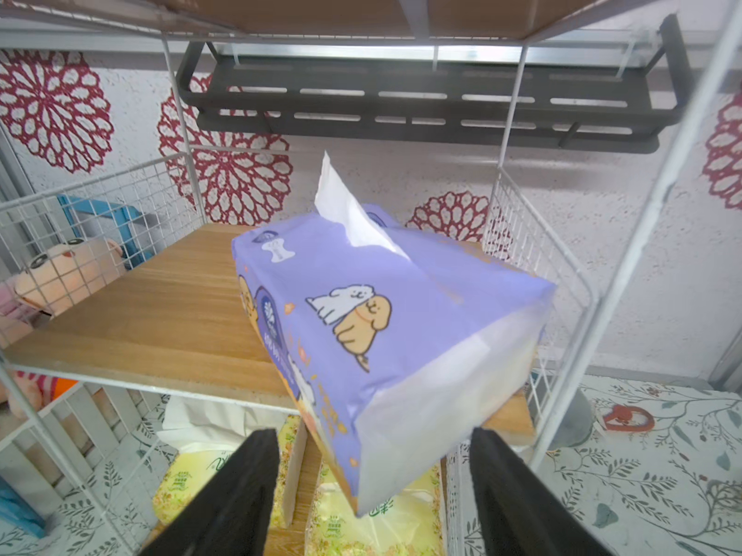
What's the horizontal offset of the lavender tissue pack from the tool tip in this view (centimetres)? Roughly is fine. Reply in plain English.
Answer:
It's 1 cm right.
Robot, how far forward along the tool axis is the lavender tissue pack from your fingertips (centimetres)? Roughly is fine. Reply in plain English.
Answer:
4 cm.
